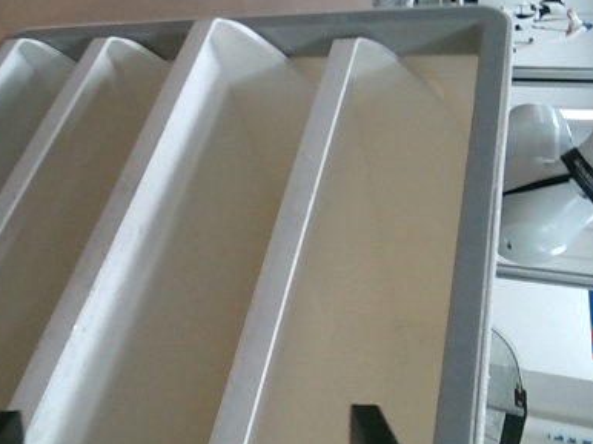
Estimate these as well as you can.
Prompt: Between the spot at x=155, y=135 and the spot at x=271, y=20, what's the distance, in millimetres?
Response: 89 mm

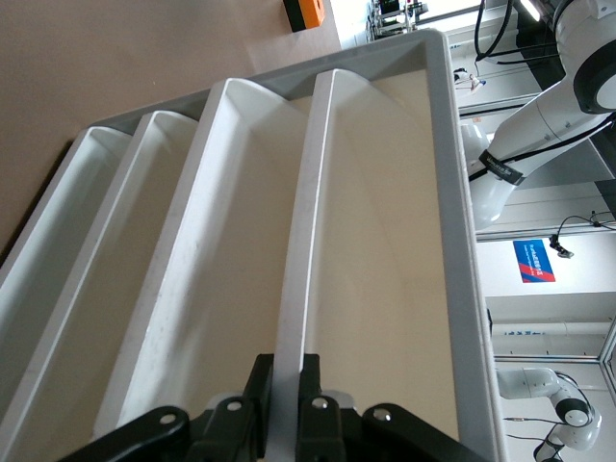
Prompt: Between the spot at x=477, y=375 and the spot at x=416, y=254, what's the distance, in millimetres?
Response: 144 mm

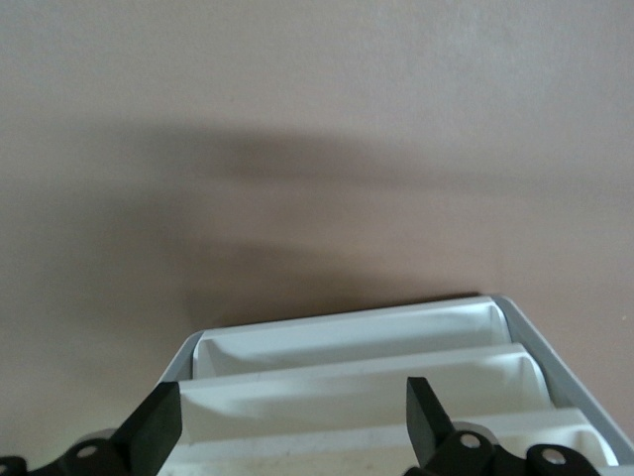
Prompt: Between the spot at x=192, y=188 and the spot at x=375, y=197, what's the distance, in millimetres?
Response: 146 mm

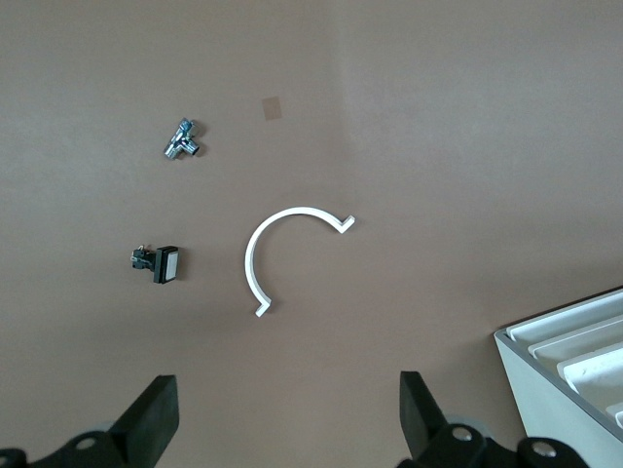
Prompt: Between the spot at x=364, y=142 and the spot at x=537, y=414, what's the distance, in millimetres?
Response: 439 mm

